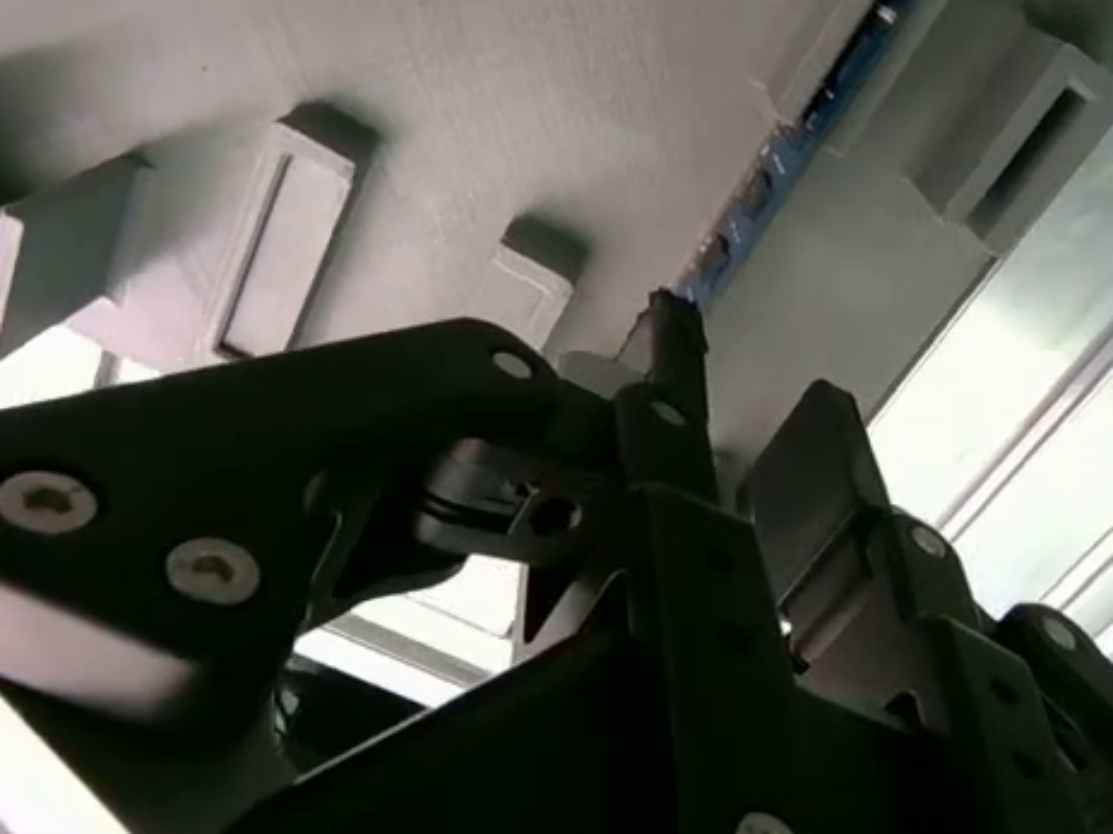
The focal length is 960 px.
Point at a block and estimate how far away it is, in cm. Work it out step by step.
Location: (318, 152)
Endpoints: (238, 221), (329, 257)
Span in pixels = sqrt((329 - 238)^2 + (257 - 221)^2) = 98 px
Actual span: about 1.8 cm
Depth = focal length * actual span / span in pixels = 960 * 1.8 / 98 = 17.6 cm
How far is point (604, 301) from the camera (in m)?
0.206
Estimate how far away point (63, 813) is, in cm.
6.6
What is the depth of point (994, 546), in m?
0.244
